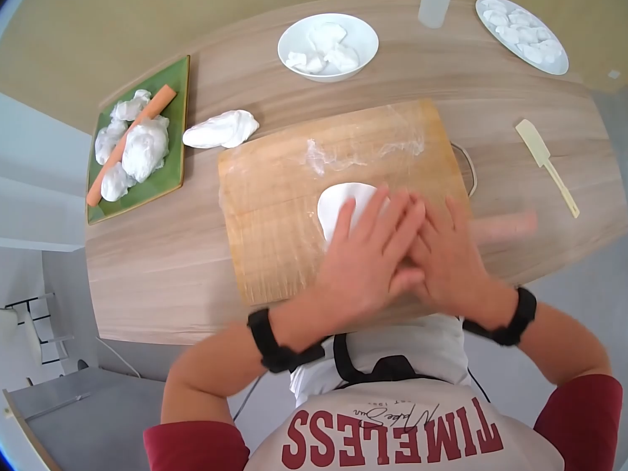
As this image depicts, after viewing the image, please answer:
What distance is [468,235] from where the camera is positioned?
0.811 ft

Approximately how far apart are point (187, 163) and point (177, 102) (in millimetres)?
123

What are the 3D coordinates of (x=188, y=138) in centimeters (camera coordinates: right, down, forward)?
(-18.7, -14.1, 33.0)

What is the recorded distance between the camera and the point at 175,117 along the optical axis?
36.4 centimetres

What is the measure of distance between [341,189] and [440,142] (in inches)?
5.96

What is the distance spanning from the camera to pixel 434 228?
0.819 feet

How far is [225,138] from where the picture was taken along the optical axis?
32.4cm

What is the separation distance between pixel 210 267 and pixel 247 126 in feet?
0.66

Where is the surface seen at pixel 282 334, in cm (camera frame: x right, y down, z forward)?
(-3.2, 9.8, 24.0)

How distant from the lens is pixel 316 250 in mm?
311

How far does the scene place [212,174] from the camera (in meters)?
0.35

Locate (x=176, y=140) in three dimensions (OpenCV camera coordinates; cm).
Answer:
(-22.8, -15.2, 35.9)

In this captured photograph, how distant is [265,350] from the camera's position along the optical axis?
0.24m

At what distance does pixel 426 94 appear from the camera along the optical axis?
12.15 inches

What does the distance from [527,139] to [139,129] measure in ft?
2.00

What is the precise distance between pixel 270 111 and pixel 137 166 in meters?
0.23

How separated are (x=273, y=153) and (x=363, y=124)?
0.12 m

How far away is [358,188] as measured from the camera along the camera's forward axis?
0.30 m
